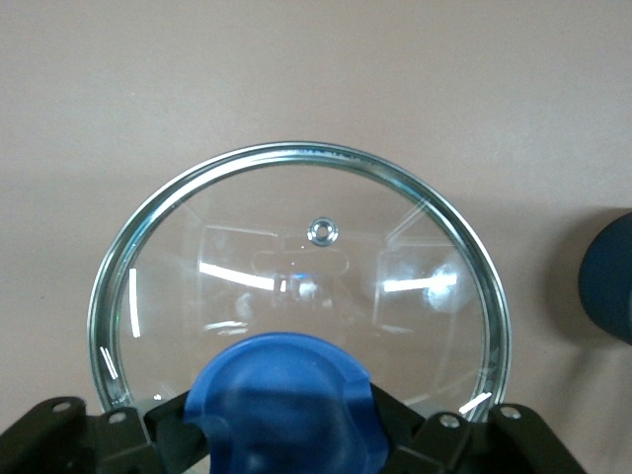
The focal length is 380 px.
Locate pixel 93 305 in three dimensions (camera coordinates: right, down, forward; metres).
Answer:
(-0.096, 0.027, 0.161)

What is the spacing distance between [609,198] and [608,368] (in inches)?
8.33

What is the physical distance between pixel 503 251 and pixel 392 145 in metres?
0.177

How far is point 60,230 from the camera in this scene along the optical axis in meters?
0.429

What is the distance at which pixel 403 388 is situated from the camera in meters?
0.413

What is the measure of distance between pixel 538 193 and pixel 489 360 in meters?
0.324

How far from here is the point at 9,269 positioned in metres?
0.436

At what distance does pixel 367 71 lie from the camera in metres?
0.402

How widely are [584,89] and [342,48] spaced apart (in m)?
0.264

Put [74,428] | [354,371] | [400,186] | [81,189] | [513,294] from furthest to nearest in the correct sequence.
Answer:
[513,294] > [81,189] > [400,186] > [354,371] > [74,428]

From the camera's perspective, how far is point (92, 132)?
409 mm

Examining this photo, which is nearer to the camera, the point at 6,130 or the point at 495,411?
the point at 495,411

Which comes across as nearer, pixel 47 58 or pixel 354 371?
pixel 354 371

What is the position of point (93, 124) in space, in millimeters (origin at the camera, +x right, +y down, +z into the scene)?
(-243, -125, 408)

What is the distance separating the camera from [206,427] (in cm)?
9.6

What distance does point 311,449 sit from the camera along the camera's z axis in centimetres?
12.3

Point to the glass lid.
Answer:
(296, 247)

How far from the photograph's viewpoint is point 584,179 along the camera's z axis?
1.397 ft
